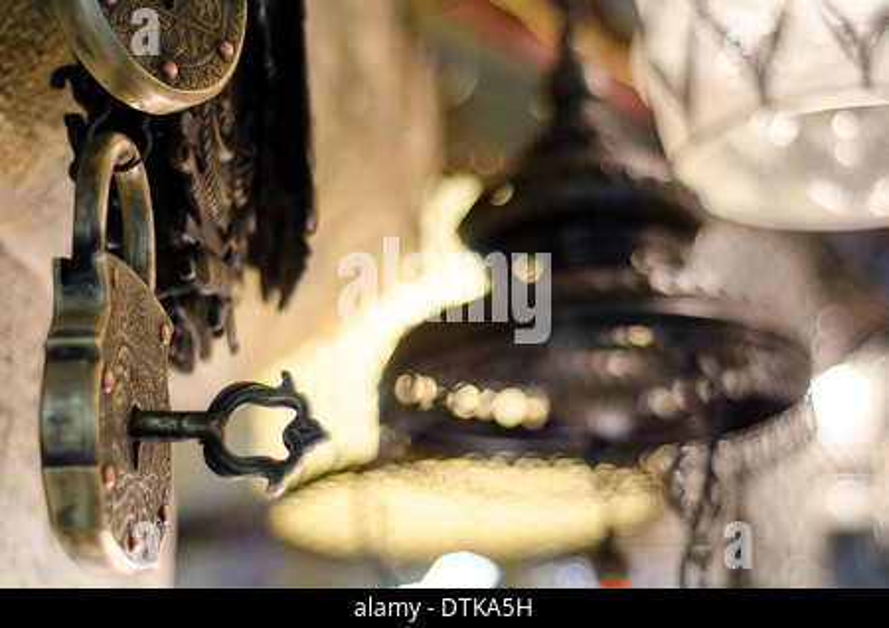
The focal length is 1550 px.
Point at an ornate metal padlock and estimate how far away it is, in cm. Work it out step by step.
Pixel: (129, 386)
Opposite edges: (101, 137), (145, 567)
Span in pixels = sqrt((145 - 101)^2 + (567 - 137)^2) = 432 px
Real span: about 14.5 cm
Depth = focal length * real span / span in pixels = 1550 * 14.5 / 432 = 52.0 cm
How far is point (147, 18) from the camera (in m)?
0.54
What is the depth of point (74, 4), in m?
0.53
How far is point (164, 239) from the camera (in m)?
0.61
